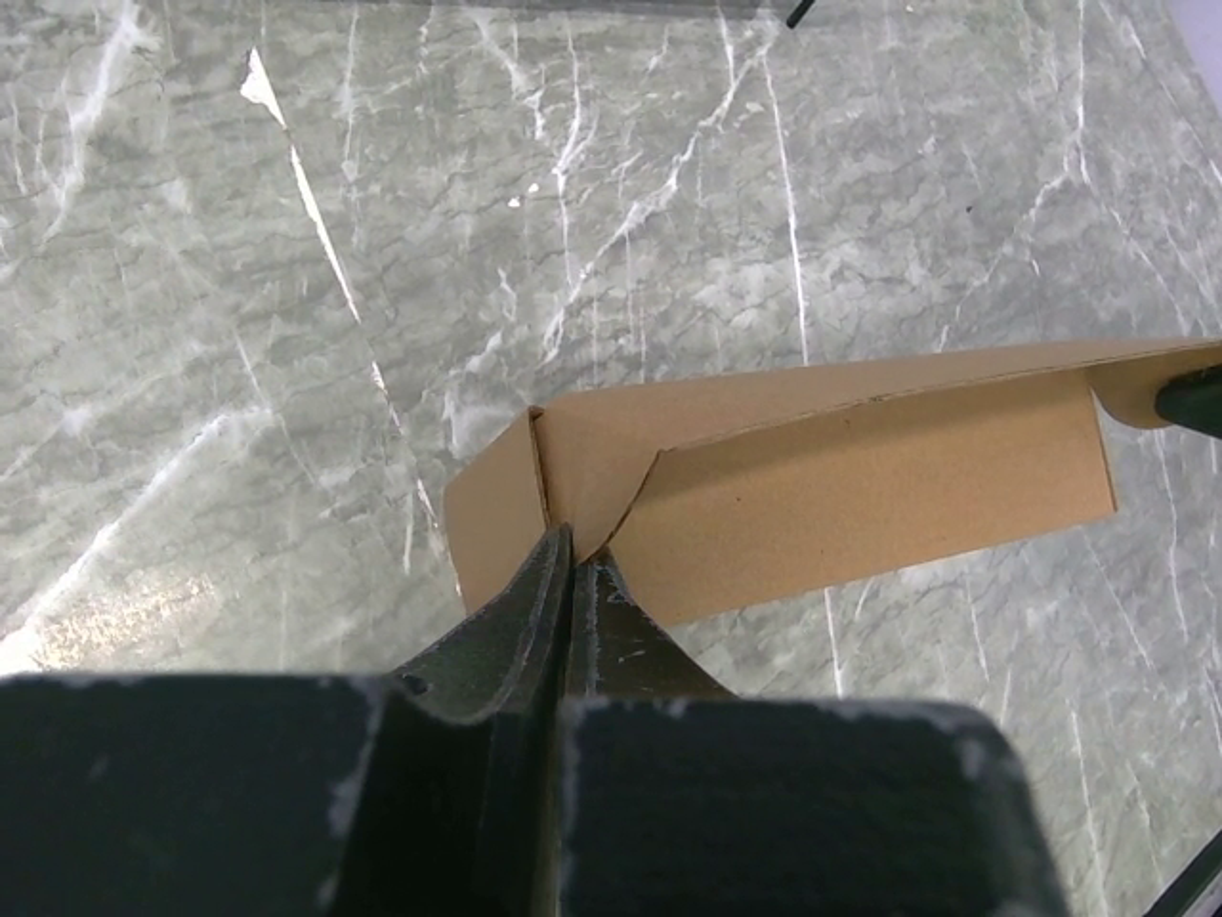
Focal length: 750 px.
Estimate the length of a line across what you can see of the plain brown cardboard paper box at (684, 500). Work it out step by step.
True size: about 19.8 cm
Edge pixels: (446, 526), (1103, 455)
Apparent size = sqrt((1103 - 446)^2 + (526 - 455)^2) = 661 px
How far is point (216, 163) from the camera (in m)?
0.23
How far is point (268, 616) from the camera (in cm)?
21.1
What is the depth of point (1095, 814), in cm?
31.6
